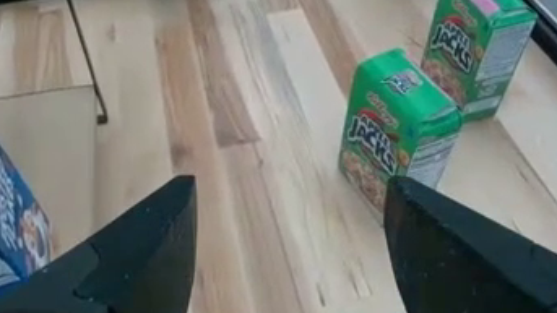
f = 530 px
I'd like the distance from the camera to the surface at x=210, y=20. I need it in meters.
0.610m
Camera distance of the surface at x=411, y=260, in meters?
0.095m
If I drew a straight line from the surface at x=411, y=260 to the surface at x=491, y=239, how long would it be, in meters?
0.018m
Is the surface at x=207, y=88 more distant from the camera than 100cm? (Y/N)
N
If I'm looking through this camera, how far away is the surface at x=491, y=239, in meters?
0.080m
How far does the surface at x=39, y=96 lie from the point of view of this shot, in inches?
18.4in
